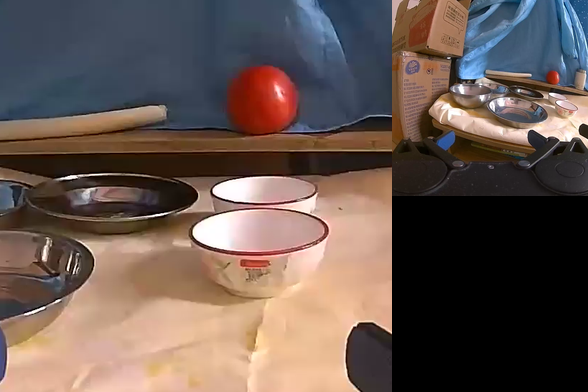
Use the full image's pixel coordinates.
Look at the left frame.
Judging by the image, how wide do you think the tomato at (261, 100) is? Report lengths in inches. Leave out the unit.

2.6

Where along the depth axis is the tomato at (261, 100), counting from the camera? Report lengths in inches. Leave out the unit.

19.1

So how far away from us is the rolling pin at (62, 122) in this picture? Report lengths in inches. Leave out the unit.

22.2

